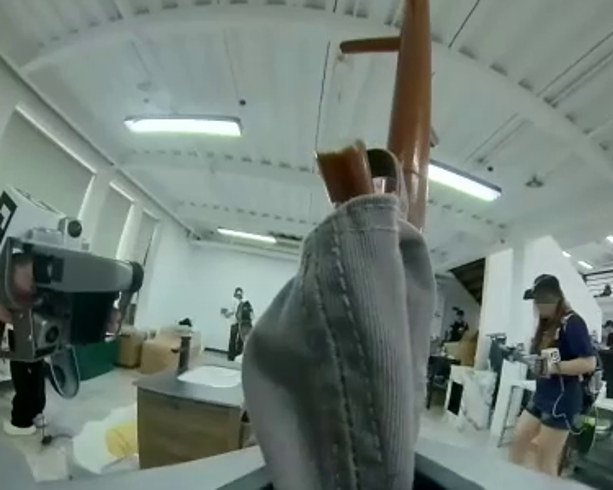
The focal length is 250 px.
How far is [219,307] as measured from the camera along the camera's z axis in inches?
195.49

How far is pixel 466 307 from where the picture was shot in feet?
12.40

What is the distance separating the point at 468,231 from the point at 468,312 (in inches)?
67.96

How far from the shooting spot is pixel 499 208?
8.672ft

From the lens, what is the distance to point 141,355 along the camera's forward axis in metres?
3.23

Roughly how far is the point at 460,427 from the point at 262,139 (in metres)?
4.19

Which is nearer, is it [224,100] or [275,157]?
[224,100]

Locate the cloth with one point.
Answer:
[334,368]

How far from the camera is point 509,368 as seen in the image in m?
2.08

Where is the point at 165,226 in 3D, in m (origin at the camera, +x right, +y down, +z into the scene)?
(-2.852, -0.468, 4.961)

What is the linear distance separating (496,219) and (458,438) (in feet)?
9.72

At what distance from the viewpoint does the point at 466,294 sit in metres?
3.87

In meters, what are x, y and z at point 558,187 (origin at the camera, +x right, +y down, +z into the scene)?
(2.571, -0.803, 1.860)

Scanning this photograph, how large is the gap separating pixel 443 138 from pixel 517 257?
1.98 metres

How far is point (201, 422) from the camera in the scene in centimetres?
82.0

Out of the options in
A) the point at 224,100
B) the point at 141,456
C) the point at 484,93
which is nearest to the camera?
the point at 141,456

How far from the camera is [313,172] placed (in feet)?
10.52

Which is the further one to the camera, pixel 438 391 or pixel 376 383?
pixel 438 391
